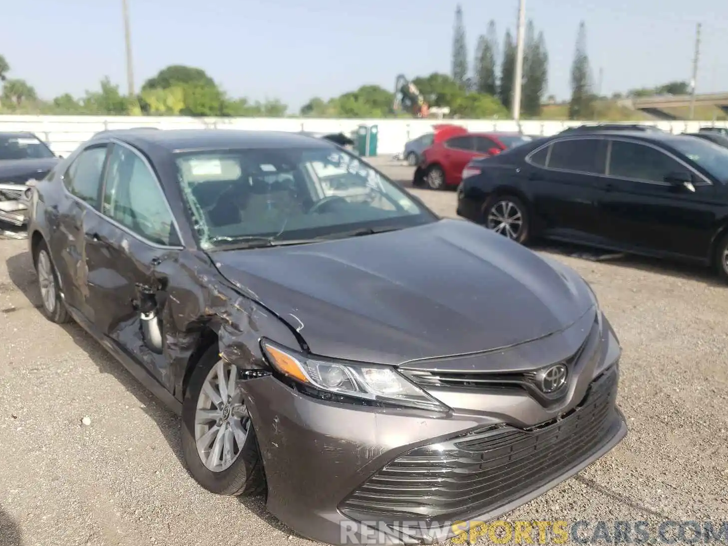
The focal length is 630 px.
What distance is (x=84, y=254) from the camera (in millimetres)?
3977

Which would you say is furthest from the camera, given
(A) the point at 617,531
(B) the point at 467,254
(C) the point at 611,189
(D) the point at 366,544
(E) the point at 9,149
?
(E) the point at 9,149

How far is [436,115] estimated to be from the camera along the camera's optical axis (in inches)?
2029

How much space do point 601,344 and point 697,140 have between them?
18.5 feet

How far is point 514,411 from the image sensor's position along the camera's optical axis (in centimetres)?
223

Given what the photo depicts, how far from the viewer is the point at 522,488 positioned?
2.35 meters

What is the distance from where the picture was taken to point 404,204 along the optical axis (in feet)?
12.8

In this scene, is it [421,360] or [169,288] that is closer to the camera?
[421,360]

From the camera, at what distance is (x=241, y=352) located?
243 cm

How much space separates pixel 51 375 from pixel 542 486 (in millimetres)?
3247

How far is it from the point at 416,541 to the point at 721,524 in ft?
4.66

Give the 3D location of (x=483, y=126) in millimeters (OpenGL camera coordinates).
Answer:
(6581, 8055, -34909)

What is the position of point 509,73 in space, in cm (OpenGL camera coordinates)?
(1676, 2294, -7308)

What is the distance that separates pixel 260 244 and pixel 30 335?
282 cm

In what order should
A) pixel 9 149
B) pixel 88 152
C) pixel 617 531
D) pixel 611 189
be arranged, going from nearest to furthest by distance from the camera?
pixel 617 531
pixel 88 152
pixel 611 189
pixel 9 149

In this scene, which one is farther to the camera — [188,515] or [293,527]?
[188,515]

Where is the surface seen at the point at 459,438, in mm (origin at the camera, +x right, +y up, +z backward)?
(324, -562, -2166)

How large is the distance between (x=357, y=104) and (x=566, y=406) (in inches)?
2175

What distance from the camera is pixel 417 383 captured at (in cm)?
218

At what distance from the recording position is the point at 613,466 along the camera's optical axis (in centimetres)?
310

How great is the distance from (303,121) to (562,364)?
29.3m

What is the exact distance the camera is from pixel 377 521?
2.18 meters

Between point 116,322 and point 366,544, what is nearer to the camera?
point 366,544
